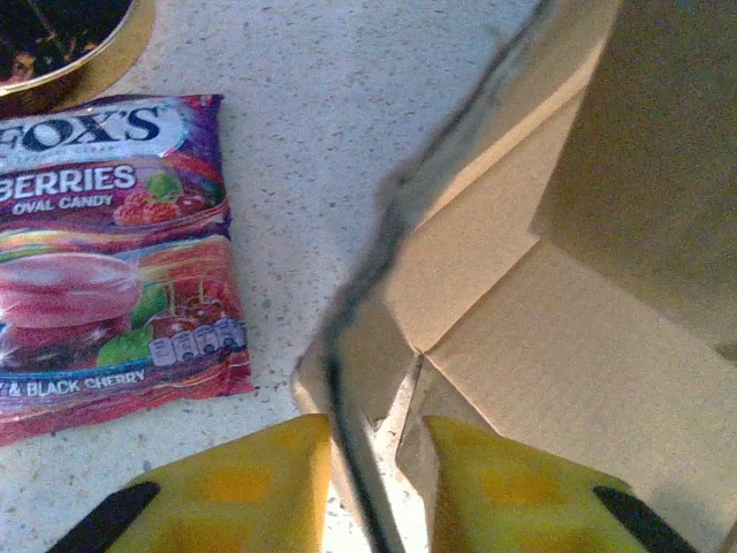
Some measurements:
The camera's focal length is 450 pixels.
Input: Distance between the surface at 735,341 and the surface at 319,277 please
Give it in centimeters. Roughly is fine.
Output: 22 cm.
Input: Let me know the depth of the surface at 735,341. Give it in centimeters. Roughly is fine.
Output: 23 cm.
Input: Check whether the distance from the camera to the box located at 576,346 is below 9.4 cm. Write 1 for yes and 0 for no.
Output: 0
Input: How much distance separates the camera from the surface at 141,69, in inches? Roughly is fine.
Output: 10 in.
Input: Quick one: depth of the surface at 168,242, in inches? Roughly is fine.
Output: 7 in.
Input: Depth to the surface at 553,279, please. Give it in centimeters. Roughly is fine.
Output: 24 cm.
